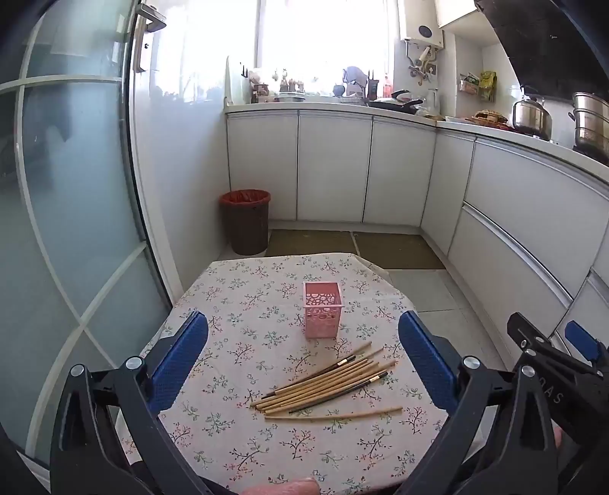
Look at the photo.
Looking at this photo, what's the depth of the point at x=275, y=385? About 15 in from the camera.
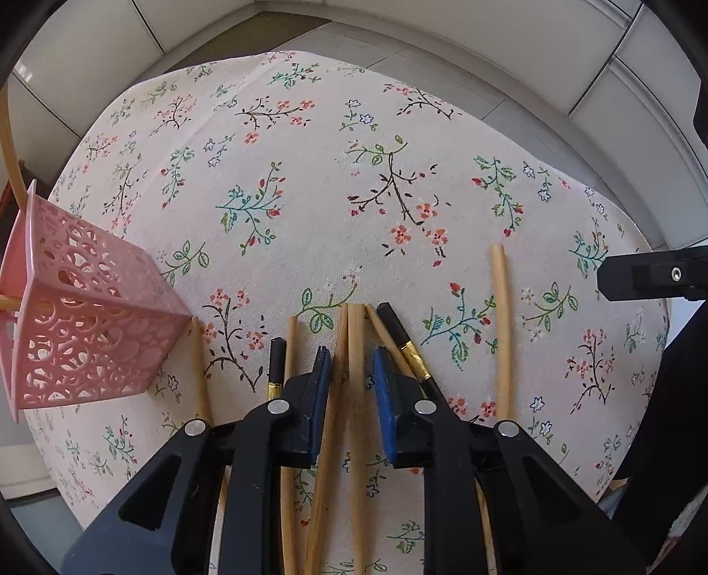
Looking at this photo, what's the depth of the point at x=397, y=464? About 3 in from the camera.
